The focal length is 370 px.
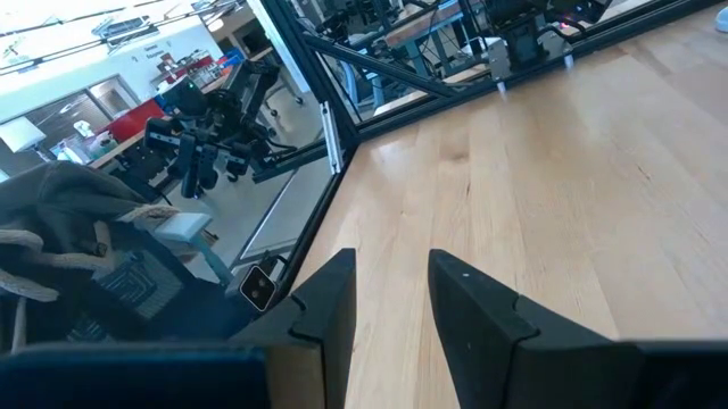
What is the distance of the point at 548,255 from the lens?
31.4cm

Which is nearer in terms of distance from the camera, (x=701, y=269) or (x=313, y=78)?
(x=701, y=269)

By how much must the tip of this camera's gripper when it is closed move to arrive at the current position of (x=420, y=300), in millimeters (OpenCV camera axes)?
(43, 73, 235)

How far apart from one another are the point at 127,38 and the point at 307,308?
4.954 metres

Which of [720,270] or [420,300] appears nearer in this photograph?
[720,270]

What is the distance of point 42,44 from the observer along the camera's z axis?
3.470 m

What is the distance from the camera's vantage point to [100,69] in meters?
3.781

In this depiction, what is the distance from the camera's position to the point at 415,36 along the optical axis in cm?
182.8

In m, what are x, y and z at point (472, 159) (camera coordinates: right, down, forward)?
(0.150, -0.058, 0.501)

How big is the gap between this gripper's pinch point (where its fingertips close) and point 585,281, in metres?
0.236

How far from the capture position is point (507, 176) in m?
0.432

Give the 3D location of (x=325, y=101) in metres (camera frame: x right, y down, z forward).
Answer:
(-0.073, -0.201, 0.735)

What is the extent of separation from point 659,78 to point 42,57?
15.399ft

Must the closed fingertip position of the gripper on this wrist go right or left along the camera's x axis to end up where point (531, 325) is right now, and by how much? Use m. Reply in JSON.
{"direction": "right", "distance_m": 0.019}

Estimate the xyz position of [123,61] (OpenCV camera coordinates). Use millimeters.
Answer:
(-2551, -1501, 3902)

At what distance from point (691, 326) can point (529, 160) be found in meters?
0.249

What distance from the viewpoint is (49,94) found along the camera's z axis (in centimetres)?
348.8

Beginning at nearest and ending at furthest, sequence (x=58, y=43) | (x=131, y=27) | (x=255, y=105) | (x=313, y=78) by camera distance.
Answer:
1. (x=313, y=78)
2. (x=255, y=105)
3. (x=58, y=43)
4. (x=131, y=27)

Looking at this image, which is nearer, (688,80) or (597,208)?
(597,208)

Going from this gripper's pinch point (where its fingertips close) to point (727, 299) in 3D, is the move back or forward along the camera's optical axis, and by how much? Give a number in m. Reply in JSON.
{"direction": "forward", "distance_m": 0.115}

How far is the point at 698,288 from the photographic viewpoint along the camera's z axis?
23.7 cm

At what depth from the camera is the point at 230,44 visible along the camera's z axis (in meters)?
4.438

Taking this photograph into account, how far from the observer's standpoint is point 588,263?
289 millimetres

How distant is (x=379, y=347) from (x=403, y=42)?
1793mm

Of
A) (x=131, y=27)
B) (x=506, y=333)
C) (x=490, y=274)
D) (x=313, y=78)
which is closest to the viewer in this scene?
(x=506, y=333)

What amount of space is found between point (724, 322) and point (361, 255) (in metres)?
0.316

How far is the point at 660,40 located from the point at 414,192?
1.330 ft
